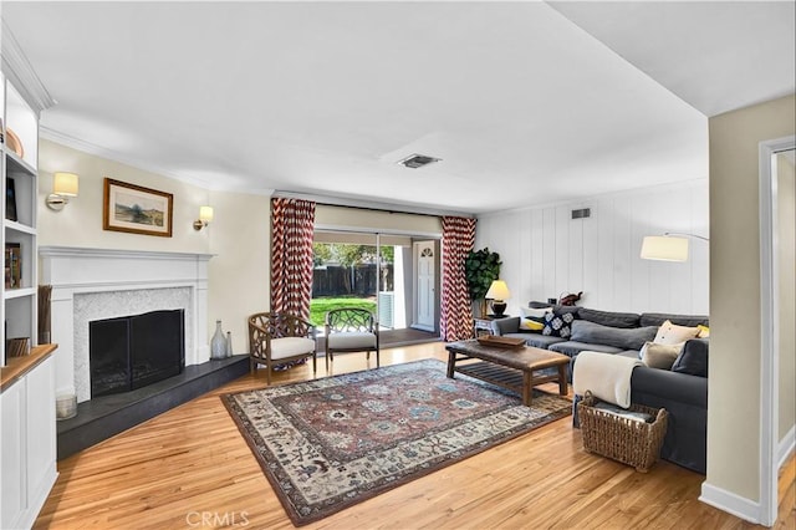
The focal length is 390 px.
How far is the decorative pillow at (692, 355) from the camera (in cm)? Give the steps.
Opposite edges: (696, 338), (696, 376)
Actual size ≈ 25.3 cm
Size in the image = 376 - 338 = 38 px
Depth = focal length × actual size / size in the image = 390 × 25.3 / 38 = 259.7 cm
